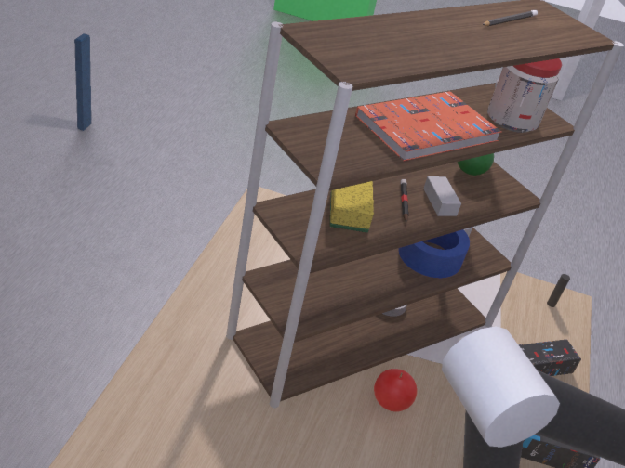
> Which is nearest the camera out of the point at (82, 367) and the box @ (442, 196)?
The box @ (442, 196).
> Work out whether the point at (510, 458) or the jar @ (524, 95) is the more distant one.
The jar @ (524, 95).
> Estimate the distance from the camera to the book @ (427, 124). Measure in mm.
1061 mm.
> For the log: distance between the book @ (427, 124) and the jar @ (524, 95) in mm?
148 mm.
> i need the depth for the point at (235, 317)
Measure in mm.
1254 mm.
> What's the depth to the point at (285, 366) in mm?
1130 mm.
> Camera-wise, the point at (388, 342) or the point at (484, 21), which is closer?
The point at (484, 21).
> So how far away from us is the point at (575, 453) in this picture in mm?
1172 mm.
